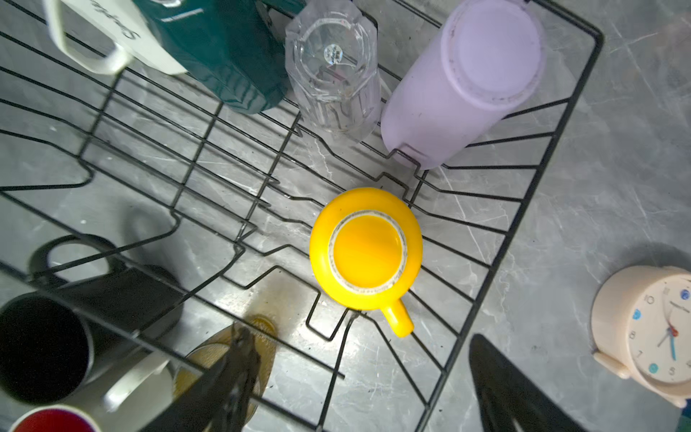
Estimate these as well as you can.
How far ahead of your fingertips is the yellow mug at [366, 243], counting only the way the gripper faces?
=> About 6.8 centimetres.
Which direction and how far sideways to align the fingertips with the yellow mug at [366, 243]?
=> Close to 0.5 centimetres to the right.
